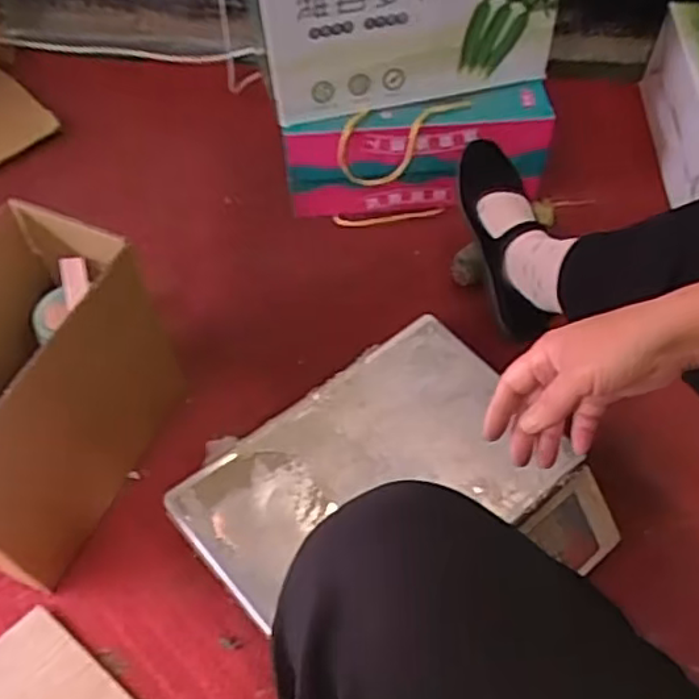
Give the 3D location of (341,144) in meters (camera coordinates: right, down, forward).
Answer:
(-0.006, -0.249, 0.940)

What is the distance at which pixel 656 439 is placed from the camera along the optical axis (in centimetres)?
76.0

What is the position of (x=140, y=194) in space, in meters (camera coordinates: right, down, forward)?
(-0.274, -0.203, 1.041)

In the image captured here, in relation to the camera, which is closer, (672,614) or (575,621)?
(575,621)

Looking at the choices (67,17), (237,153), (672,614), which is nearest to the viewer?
(672,614)

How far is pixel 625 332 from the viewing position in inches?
17.71

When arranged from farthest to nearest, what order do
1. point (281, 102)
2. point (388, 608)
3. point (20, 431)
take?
point (281, 102) → point (20, 431) → point (388, 608)

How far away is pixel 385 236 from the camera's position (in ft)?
3.331

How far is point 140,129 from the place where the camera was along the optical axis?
3.589 feet

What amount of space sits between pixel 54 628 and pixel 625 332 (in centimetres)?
58.7

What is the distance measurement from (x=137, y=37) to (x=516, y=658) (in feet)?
3.904

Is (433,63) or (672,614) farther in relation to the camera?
(433,63)

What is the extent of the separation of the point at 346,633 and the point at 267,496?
0.380 metres

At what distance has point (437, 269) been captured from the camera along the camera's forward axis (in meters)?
0.983

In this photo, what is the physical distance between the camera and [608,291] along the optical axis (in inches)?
30.86

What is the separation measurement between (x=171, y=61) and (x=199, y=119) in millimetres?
210

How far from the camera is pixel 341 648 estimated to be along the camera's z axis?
0.306 metres

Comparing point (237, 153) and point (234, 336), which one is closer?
point (234, 336)

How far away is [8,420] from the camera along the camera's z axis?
0.616 m

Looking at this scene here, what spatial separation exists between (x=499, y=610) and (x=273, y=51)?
2.324 feet

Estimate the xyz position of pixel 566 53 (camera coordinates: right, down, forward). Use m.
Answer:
(0.350, -0.468, 1.193)

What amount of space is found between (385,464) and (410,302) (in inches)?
12.73

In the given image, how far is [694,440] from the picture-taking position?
756mm
